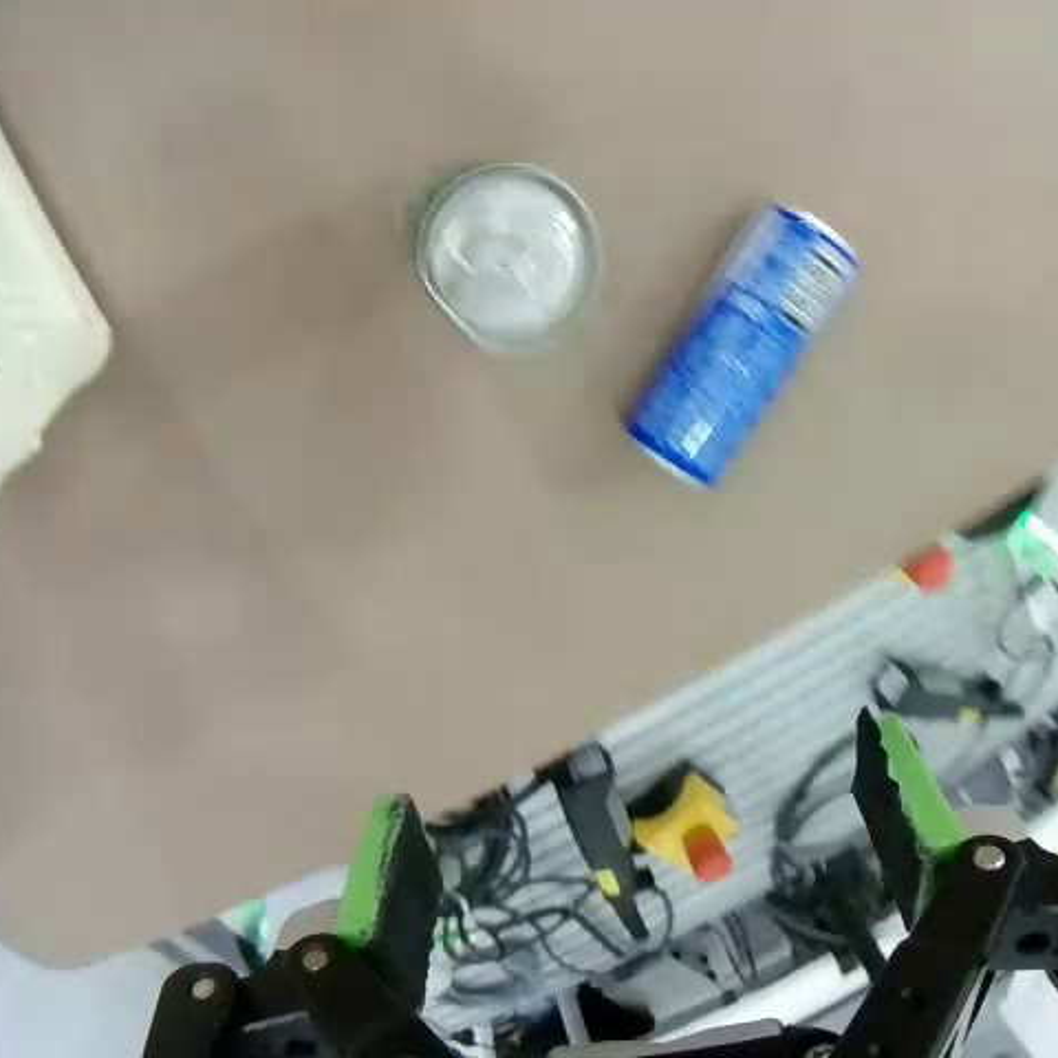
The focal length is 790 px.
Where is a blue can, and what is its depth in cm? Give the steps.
Pixel: (739, 344)
Edges: (695, 313), (793, 376)
Span in pixels = sqrt((793 - 695)^2 + (376 - 313)^2) = 117 px
True span ≈ 5.5 cm
Depth = focal length * true span / span in pixels = 790 * 5.5 / 117 = 37.1 cm
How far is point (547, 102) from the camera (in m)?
0.31
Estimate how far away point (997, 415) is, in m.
0.47
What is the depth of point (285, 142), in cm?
28.3
